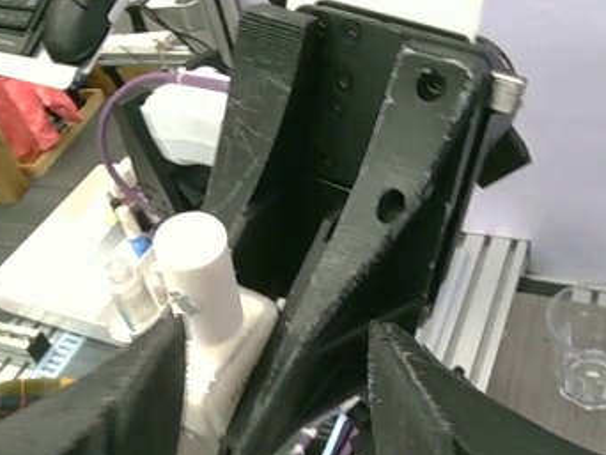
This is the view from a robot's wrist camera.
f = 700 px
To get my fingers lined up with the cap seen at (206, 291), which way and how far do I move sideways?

Best guess: 1.5 centimetres to the left.

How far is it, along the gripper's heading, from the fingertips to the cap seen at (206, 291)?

0.8 centimetres.

